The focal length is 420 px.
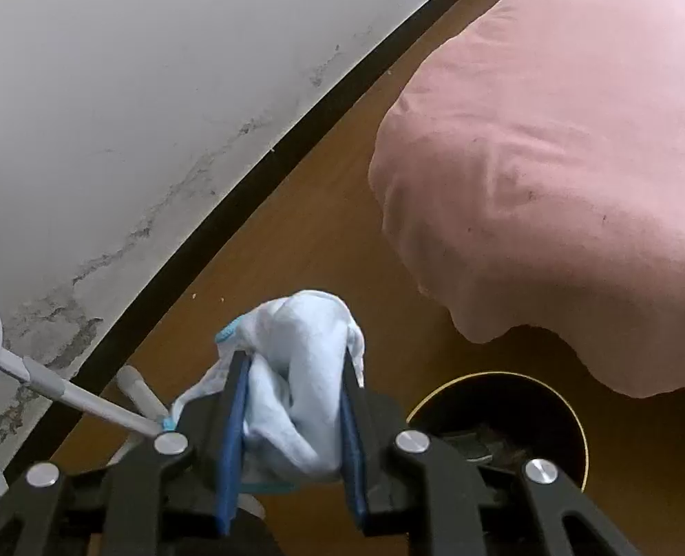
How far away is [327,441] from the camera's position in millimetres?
98

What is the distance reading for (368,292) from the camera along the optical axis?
0.88 m

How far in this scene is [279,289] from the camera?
0.95m

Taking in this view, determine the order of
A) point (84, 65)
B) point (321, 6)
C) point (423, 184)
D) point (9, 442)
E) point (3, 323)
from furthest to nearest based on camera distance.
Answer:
point (321, 6) → point (9, 442) → point (3, 323) → point (84, 65) → point (423, 184)

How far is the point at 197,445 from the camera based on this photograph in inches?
3.11

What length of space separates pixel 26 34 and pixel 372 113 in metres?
0.95

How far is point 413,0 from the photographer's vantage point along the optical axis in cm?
126.2

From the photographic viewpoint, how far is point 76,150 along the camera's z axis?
0.67 meters

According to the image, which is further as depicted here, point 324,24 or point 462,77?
point 324,24

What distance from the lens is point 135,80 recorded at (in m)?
0.71

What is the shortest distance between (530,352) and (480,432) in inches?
7.63

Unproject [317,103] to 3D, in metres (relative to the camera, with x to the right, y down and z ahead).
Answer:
(-0.062, -0.496, 1.133)

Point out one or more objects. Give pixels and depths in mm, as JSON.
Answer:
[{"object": "round black trash bin", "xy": [510, 431], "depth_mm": 591}, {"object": "pink bed", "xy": [634, 155], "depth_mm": 393}, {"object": "wooden floor", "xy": [359, 238], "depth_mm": 966}, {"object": "crumpled pale-blue tissue wad", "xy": [300, 396], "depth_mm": 104}]

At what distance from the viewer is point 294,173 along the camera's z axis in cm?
114.1

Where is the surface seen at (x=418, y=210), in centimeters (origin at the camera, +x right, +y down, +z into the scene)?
(9.3, -8.0, 49.9)

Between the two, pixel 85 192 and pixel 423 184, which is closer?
pixel 423 184

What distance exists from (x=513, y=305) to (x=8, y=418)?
1087mm

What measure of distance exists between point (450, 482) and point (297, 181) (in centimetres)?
110.7
